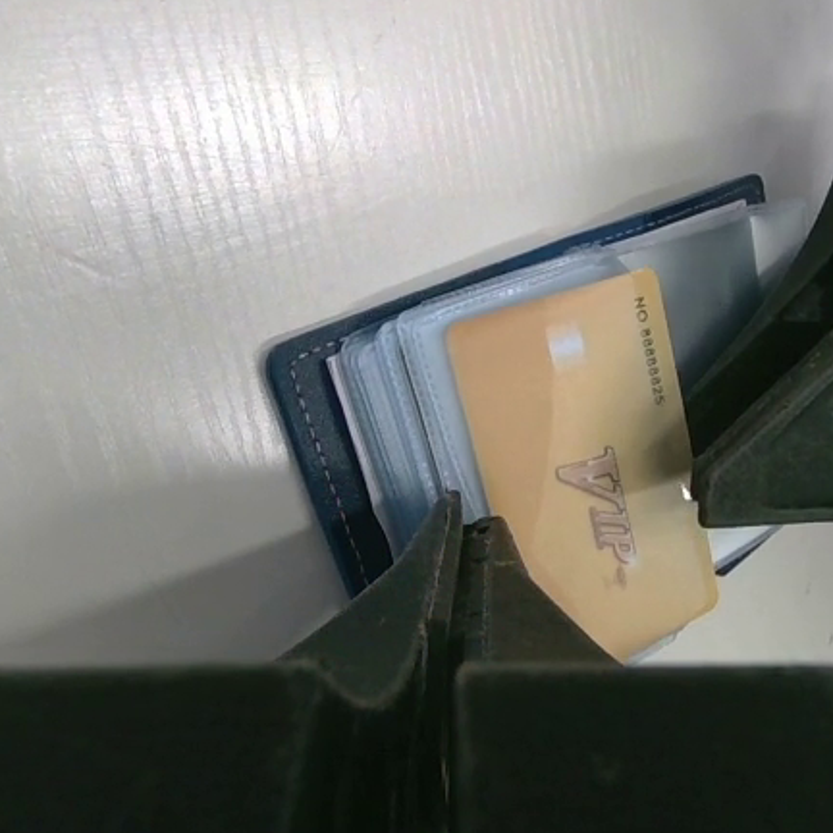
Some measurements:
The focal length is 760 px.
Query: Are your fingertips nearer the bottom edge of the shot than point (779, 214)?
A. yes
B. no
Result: A
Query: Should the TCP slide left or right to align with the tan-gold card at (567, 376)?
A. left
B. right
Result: B
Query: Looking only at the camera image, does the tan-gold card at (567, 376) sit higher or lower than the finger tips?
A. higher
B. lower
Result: A
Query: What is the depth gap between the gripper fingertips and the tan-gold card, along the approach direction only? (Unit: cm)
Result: 3.1 centimetres
